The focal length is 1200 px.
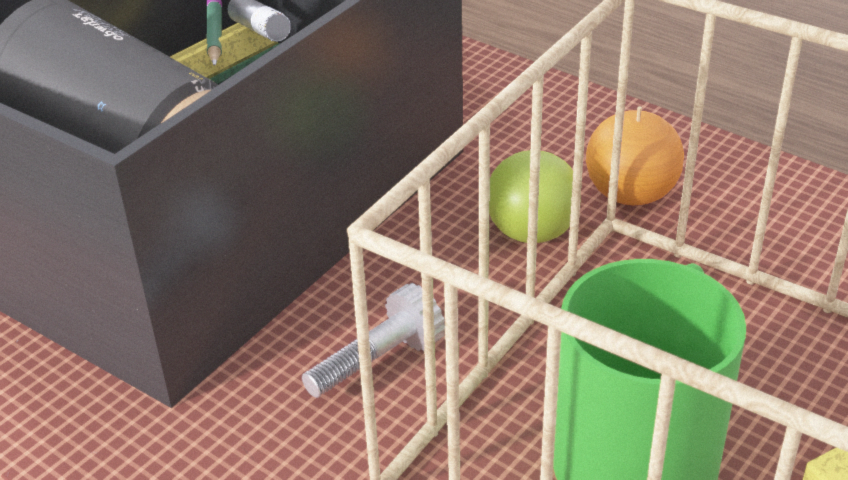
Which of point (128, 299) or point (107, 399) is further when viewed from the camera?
point (107, 399)

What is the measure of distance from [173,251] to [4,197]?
0.349 ft

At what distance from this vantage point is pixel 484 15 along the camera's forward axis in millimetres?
2740

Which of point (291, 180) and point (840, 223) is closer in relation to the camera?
point (291, 180)

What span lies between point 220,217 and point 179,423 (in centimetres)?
11.9

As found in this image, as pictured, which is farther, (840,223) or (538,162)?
(840,223)

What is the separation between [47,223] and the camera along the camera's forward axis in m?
0.65

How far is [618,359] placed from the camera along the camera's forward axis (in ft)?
2.14

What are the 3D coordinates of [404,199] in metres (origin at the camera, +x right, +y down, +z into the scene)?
(-0.009, -0.018, 0.537)

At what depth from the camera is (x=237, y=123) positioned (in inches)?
25.35

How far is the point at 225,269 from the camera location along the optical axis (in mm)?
681

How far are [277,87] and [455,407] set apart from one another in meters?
0.22

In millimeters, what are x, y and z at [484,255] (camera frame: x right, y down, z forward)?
(32, 8, 637)

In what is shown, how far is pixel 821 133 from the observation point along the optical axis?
7.682 feet

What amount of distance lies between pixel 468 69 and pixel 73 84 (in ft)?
1.24

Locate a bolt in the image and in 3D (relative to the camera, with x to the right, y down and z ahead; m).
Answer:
(381, 339), at (-0.024, 0.057, 0.688)

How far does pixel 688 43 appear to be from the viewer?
261.8cm

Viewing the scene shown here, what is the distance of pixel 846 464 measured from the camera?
604 millimetres

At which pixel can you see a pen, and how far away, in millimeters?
[214, 30], 796 millimeters
